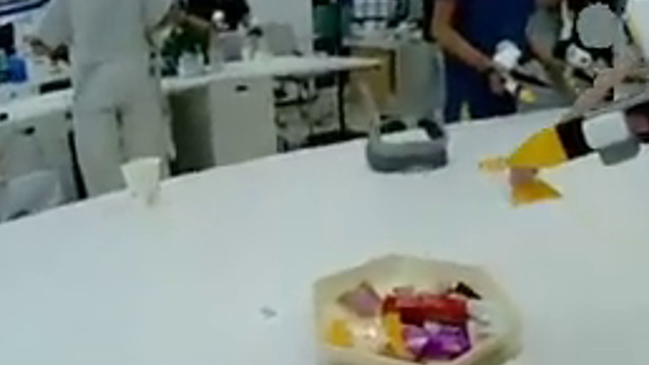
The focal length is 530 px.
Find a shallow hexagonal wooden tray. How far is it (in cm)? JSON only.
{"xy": [383, 273], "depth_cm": 60.8}
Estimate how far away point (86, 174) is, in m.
2.084
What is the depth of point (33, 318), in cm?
52.5
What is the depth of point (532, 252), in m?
0.707
